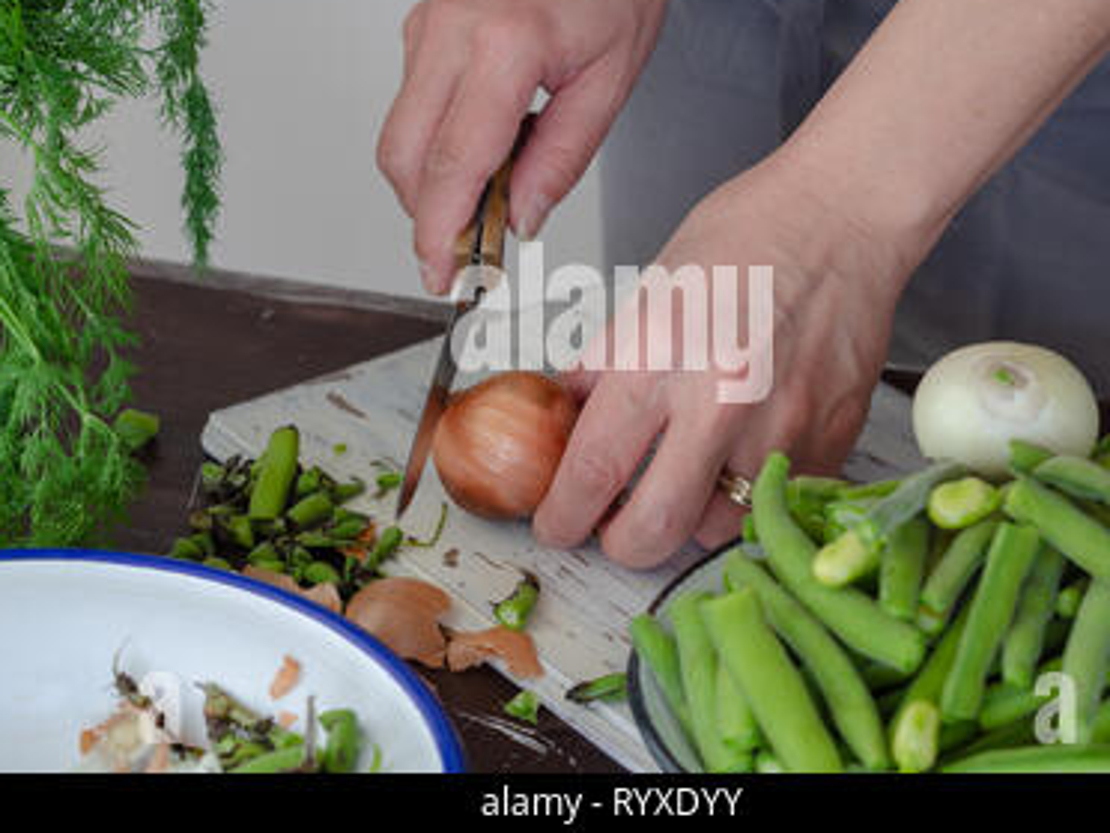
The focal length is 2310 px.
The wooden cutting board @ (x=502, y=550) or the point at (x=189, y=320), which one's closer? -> The wooden cutting board @ (x=502, y=550) is closer.
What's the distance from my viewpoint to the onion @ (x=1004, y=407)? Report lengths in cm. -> Maybe 92.4 cm.
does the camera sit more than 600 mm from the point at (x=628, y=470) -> Yes.
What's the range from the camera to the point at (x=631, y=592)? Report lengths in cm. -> 98.8 cm from the camera.
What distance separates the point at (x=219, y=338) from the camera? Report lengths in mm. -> 1179 mm or so.
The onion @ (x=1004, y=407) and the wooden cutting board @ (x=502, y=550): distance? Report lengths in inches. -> roughly 9.2 in
